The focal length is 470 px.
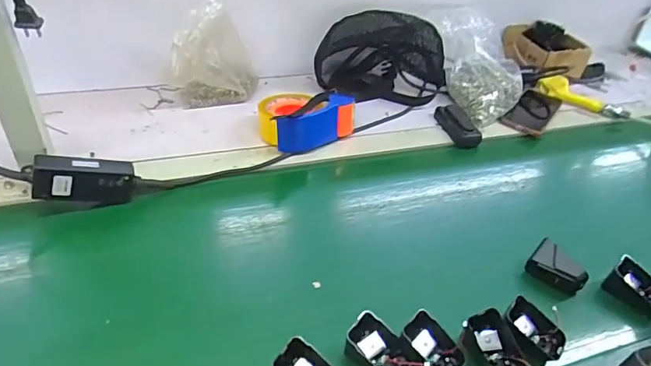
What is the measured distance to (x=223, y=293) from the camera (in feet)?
2.269

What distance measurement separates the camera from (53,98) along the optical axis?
2.553 ft

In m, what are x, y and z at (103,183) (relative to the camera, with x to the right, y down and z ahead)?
(-0.285, 0.000, 0.597)

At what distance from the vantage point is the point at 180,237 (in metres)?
0.686

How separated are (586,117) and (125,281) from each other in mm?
916

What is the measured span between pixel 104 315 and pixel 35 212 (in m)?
0.167

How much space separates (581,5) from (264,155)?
0.936m

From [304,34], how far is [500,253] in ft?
2.346

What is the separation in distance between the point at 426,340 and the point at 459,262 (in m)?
0.183

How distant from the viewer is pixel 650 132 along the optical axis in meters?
0.974

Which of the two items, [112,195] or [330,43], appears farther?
[330,43]

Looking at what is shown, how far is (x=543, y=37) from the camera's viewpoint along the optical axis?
1.057 m

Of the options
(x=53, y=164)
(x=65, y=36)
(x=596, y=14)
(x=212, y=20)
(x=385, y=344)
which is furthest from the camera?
(x=596, y=14)

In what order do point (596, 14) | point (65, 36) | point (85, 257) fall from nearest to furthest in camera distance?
point (85, 257), point (65, 36), point (596, 14)

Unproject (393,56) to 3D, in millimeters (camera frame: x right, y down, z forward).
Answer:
(141, -262, 969)

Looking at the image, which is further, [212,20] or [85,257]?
[212,20]

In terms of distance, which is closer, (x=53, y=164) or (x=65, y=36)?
(x=53, y=164)

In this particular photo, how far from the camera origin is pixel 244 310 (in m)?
0.690

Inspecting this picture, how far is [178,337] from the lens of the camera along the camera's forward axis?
0.666 meters

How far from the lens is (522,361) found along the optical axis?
0.487 m

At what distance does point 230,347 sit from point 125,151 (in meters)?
0.344

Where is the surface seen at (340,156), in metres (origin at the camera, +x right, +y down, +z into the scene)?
(0.026, -0.045, 0.805)

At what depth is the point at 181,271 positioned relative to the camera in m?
0.685
